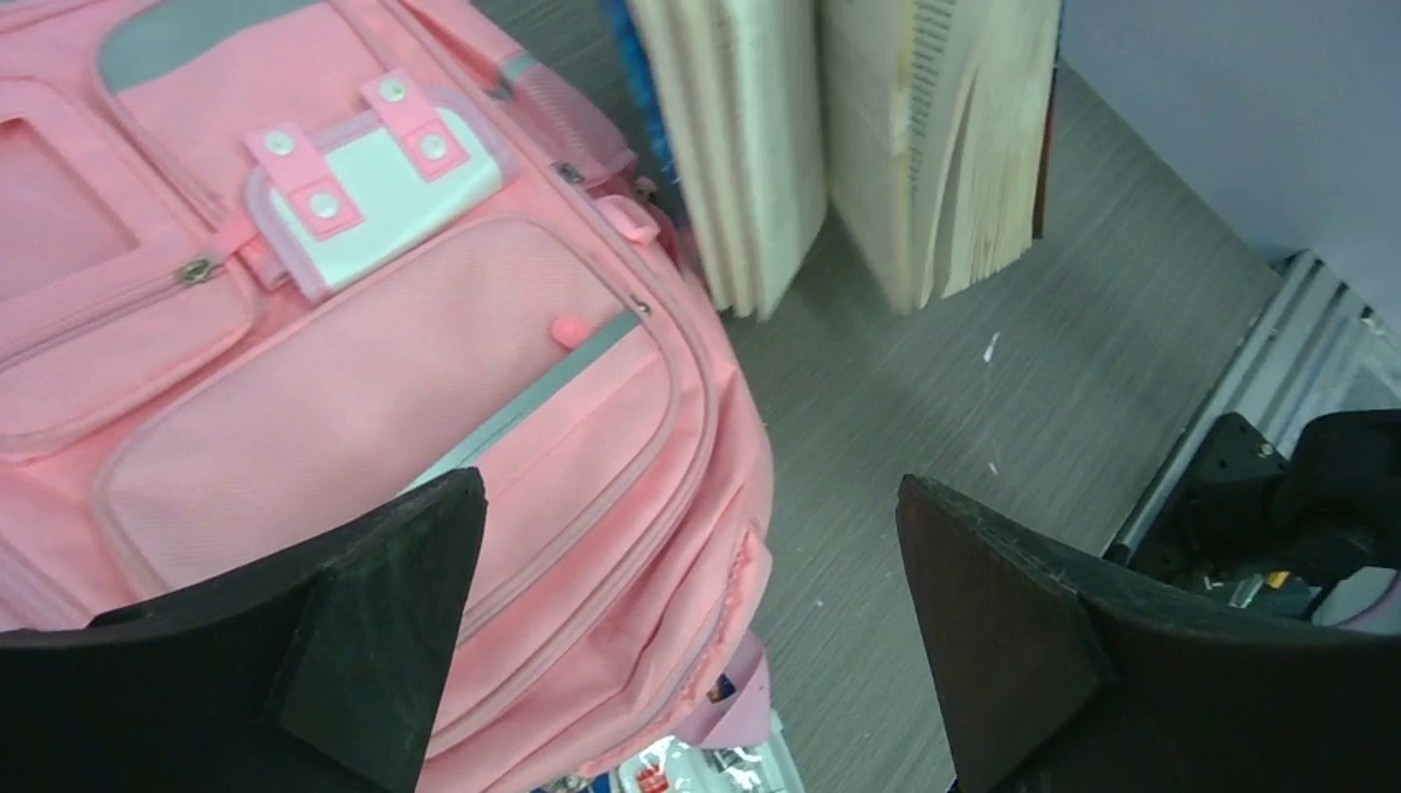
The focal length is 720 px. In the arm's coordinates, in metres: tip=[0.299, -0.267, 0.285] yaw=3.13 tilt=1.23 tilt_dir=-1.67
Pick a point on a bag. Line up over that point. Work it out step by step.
Bag: pixel (347, 296)
Where the gripper would land: (593, 578)
Offset right in the image ≈ -0.118 m
Offset up in the image ≈ 0.119 m
Image right, in the arm's axes = (cos(yaw), sin(yaw)) = (cos(3.13), sin(3.13)) = (-1.000, 0.012)
Image up, in the arm's axes = (-sin(yaw), cos(yaw)) = (-0.012, -1.000)
Move = offset right * image right + offset up * image up = -0.118 * (-1.000, 0.012) + 0.119 * (-0.012, -1.000) = (0.117, -0.120) m
Goal = tip + move = (0.299, -0.267) + (0.117, -0.120) = (0.416, -0.387) m
Length of the move = sqrt(0.117^2 + (-0.120)^2) = 0.168 m
Lined up before moving (within 0.02 m)? 0.168 >= 0.02, so no
